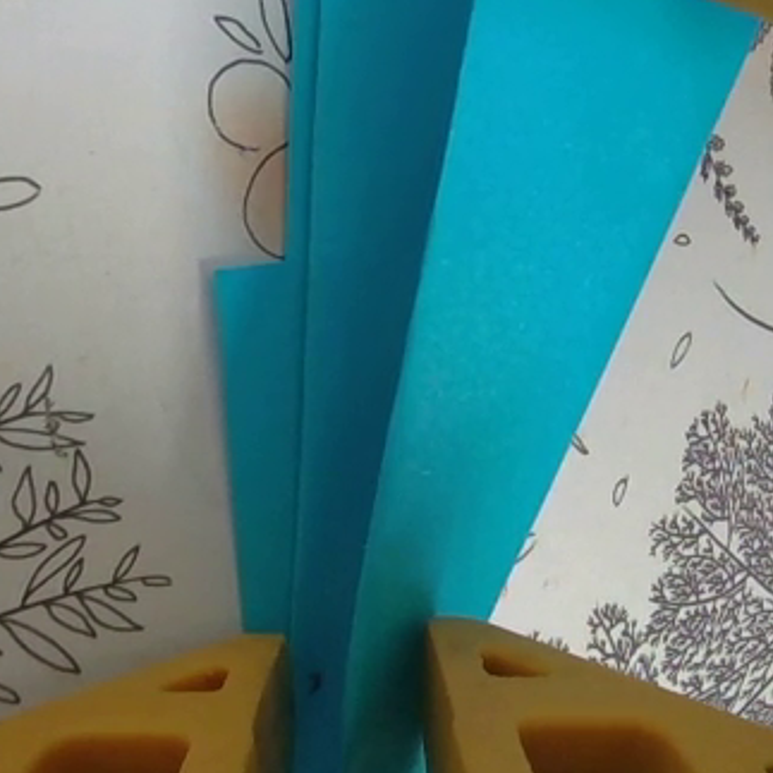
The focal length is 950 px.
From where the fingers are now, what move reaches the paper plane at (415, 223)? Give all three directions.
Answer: Right by 0.6 centimeters, then up by 4.2 centimeters, then forward by 1.3 centimeters.
